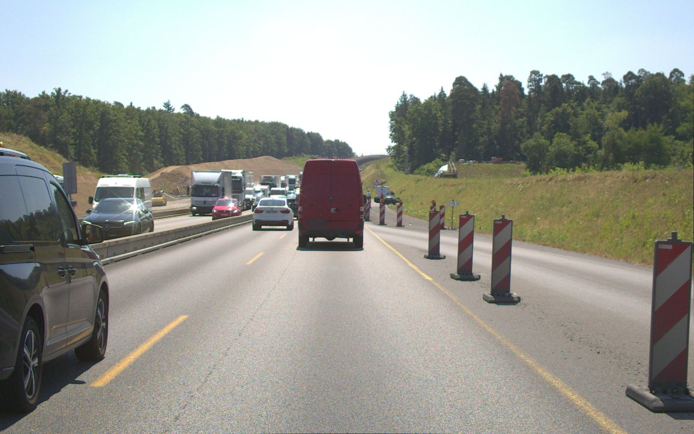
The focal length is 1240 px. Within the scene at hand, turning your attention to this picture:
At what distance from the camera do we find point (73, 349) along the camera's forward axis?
443 inches

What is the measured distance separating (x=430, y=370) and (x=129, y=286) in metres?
10.1

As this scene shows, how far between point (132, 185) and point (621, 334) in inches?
1812

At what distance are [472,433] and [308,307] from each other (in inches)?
354

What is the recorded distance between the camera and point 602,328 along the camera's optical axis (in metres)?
14.4

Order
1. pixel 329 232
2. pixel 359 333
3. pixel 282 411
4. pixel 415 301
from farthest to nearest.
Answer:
1. pixel 329 232
2. pixel 415 301
3. pixel 359 333
4. pixel 282 411

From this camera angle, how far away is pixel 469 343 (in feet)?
42.7

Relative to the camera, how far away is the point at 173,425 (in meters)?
8.14

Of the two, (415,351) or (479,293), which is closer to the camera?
(415,351)

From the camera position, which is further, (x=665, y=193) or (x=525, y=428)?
(x=665, y=193)

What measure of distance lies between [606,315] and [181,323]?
5519 mm

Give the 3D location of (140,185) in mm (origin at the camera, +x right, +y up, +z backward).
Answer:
(-9681, 1279, -58654)

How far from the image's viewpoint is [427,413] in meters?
8.56

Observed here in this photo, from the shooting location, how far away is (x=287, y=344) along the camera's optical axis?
12.6 m

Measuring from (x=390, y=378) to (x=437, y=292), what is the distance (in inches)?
358

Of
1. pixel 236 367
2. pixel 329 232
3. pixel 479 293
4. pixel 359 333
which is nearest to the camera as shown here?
pixel 236 367

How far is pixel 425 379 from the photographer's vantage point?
10.3m

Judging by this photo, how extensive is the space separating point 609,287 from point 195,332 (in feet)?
32.5

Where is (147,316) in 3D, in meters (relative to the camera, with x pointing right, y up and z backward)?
(-2.47, -1.29, -15.51)

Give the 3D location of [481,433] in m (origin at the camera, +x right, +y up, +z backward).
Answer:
(0.88, -1.41, -7.99)

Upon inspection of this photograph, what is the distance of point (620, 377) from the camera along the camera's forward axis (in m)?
10.5

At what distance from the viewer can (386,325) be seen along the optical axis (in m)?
14.6

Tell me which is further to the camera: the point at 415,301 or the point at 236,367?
the point at 415,301
